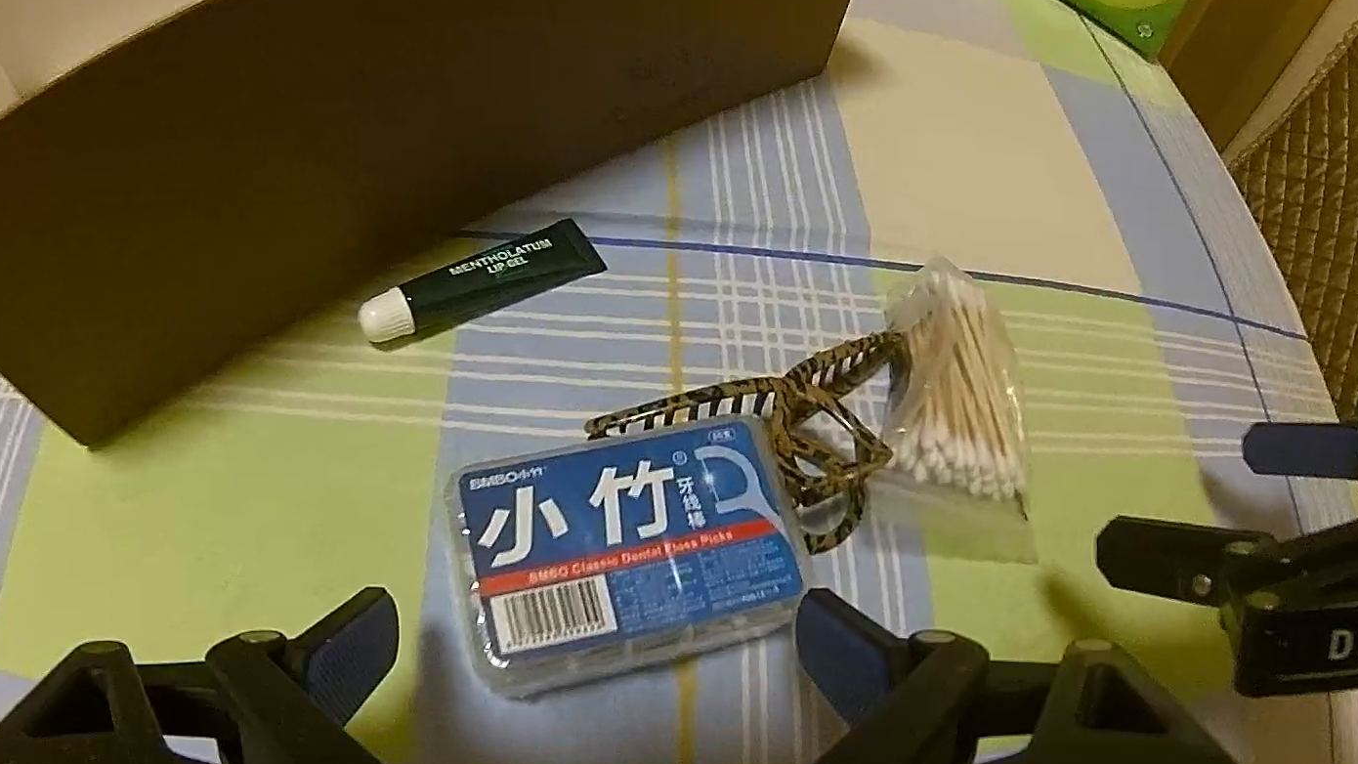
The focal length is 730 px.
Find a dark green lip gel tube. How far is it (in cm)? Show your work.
Location: (480, 279)
Edges: (468, 256), (489, 314)
Span in the image = √((489 − 468)² + (314 − 256)²) = 62 px
Actual span ≈ 2.0 cm
Depth = focal length × actual span ÷ span in the image = 730 × 2.0 ÷ 62 = 23.5 cm
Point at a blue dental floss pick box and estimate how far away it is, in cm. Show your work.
Location: (625, 543)
Edges: (455, 591), (797, 515)
Span in the image = √((797 − 455)² + (591 − 515)²) = 350 px
Actual span ≈ 8.5 cm
Depth = focal length × actual span ÷ span in the image = 730 × 8.5 ÷ 350 = 17.7 cm
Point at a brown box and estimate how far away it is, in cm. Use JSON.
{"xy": [376, 122], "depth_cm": 17.9}
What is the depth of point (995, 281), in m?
0.253
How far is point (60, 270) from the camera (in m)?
0.142
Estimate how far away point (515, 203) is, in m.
0.251
